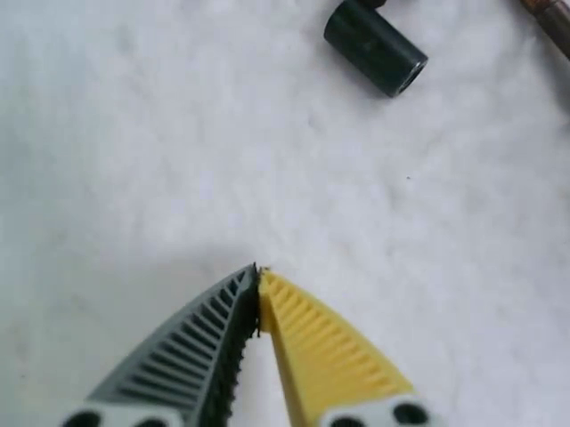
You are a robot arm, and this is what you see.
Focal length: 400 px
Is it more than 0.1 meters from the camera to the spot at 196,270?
yes
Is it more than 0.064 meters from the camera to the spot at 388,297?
yes
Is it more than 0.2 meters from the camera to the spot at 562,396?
no
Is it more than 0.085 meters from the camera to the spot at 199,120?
yes
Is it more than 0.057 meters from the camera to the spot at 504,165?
yes
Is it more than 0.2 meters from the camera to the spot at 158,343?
no
